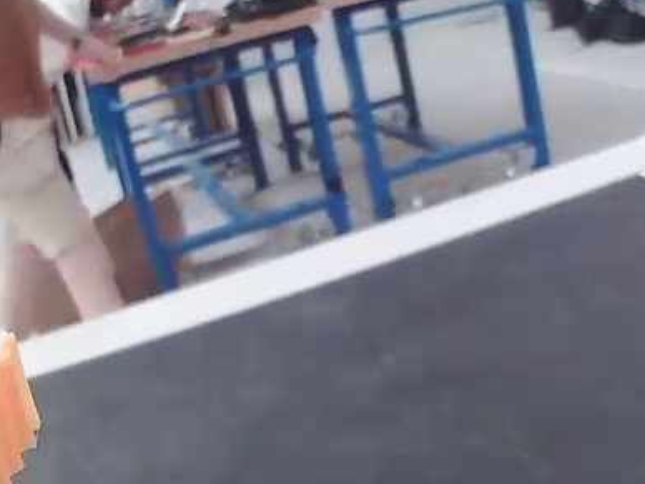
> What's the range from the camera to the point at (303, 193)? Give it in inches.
Approximately 154.9 inches
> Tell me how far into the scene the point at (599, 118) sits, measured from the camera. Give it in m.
Approximately 4.399 metres
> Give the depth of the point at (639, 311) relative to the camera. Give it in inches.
Approximately 30.3 inches
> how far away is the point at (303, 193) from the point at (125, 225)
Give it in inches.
Approximately 40.2 inches
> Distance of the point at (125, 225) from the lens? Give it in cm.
Approximately 312.6 centimetres
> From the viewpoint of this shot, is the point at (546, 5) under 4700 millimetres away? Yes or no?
No
